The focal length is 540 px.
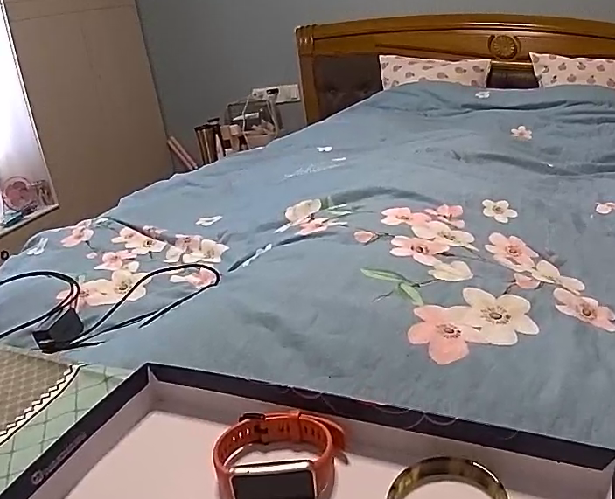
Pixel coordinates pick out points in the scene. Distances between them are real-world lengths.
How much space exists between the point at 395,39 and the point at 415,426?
2.13 metres

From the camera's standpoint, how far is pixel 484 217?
811 millimetres

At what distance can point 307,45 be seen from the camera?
233.6 centimetres

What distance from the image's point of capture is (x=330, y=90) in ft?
7.60

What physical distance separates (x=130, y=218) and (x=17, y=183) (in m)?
1.60

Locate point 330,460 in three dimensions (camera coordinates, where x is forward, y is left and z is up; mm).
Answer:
(257, -13, -106)

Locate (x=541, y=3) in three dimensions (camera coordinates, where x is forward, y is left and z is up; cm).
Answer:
(186.0, -92.8, 104.6)

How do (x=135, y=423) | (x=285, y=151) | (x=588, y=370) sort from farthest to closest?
(x=285, y=151) > (x=588, y=370) > (x=135, y=423)

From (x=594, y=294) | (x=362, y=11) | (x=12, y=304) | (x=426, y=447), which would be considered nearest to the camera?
(x=426, y=447)

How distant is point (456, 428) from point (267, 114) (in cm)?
249.4

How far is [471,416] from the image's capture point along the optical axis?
41.4 cm

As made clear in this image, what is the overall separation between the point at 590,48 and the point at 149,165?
2.24 metres

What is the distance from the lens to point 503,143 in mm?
1351

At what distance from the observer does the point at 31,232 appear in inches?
88.45

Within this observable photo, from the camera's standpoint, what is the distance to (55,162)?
2.35m

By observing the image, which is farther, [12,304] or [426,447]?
[12,304]

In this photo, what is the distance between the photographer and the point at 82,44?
242.8 cm

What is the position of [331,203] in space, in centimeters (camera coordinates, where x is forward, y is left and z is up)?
(90.6, -4.1, 7.9)

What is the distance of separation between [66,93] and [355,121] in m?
1.46

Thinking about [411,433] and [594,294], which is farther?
[594,294]

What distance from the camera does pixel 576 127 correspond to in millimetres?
1522

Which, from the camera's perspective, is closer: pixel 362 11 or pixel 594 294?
pixel 594 294

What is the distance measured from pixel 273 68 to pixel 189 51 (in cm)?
50.5
